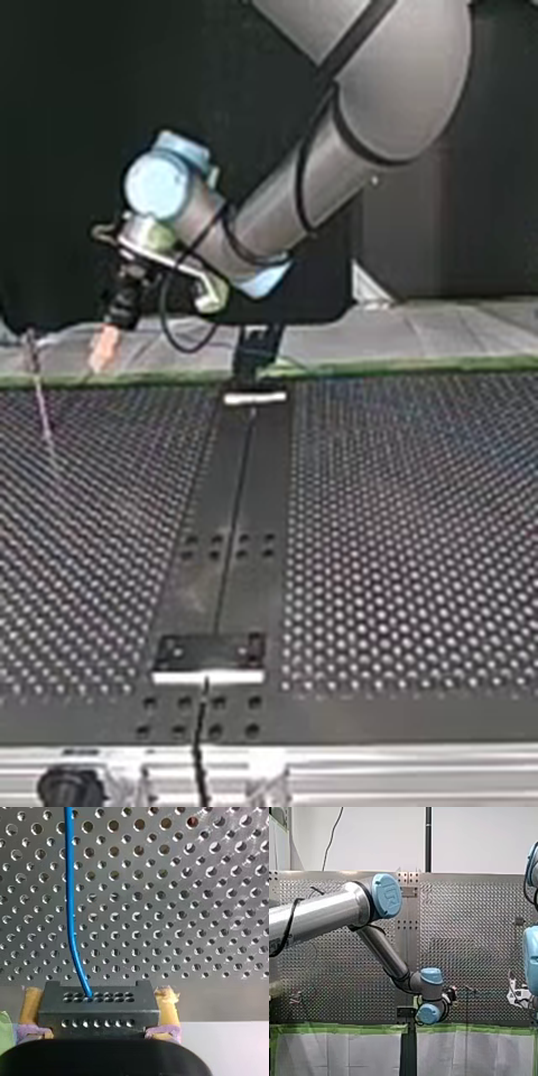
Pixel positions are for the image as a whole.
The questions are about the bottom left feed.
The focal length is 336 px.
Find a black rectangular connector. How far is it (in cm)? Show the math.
Pixel: (98, 1011)
Edge pixels: (38, 1009), (157, 1009)
Size in pixels = 157 − 38 = 119 px
True size ≈ 3.6 cm
Distance from the camera = focal length × true size / size in pixels = 336 × 3.6 / 119 = 10.2 cm
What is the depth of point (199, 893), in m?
0.29
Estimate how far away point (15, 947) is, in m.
0.33
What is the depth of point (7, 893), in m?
0.30
